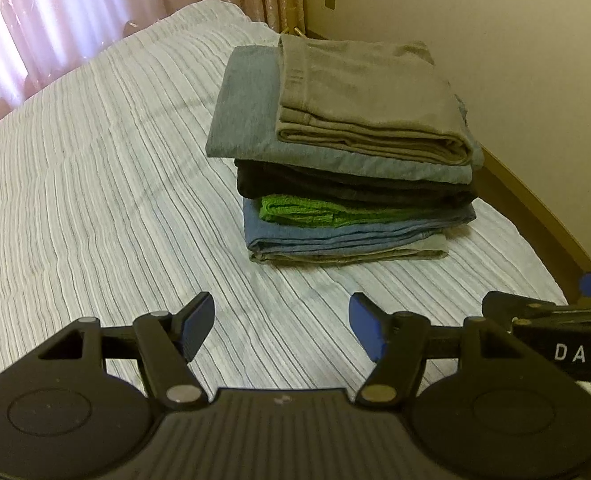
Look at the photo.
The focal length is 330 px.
How big is the depth gap between the point at [142, 75] and the point at [334, 228]?
Answer: Subtracting the depth of the point at [334, 228] from that of the point at [142, 75] gives 306 millimetres.
I'm wondering how far the point at [28, 129] is from the point at [488, 123].
Answer: A string stretched from the point at [488, 123] to the point at [28, 129] would measure 1589 millimetres.
Tell me the distance from the viewpoint to the point at [401, 302].
Answer: The distance between the lens and the point at [401, 302] is 431 millimetres.
